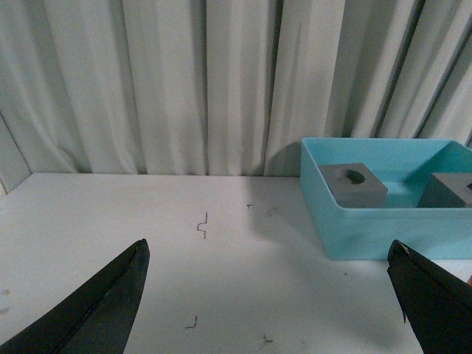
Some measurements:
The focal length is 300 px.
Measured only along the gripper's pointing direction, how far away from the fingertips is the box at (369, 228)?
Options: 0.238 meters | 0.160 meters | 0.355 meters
0.238 meters
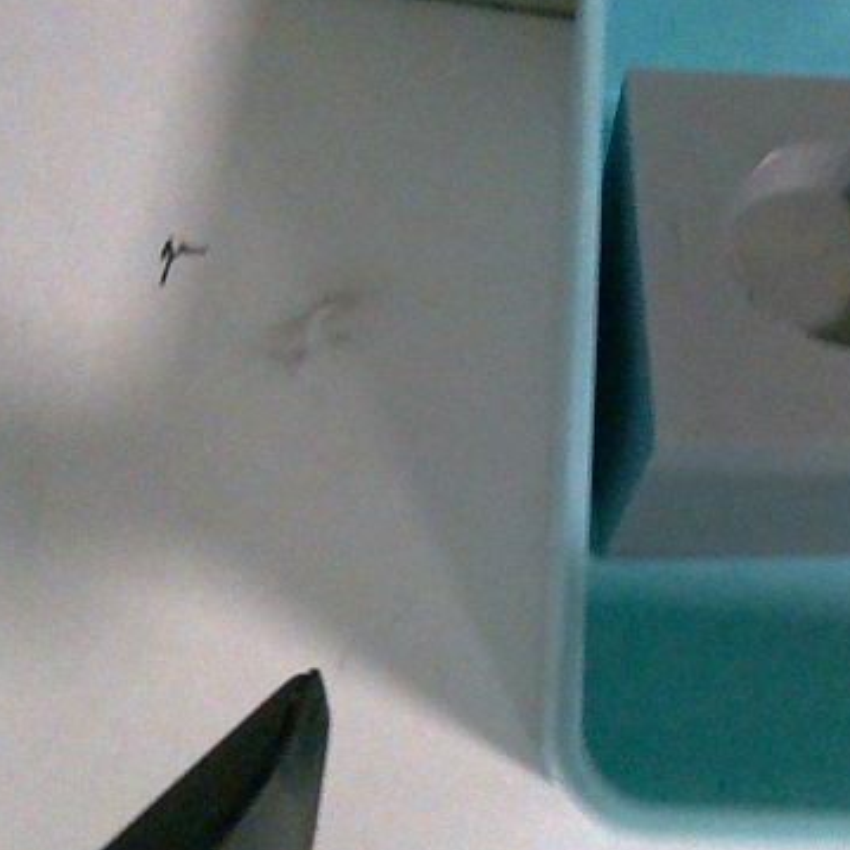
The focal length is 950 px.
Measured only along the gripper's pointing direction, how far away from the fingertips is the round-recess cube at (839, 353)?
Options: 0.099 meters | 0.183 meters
0.099 meters
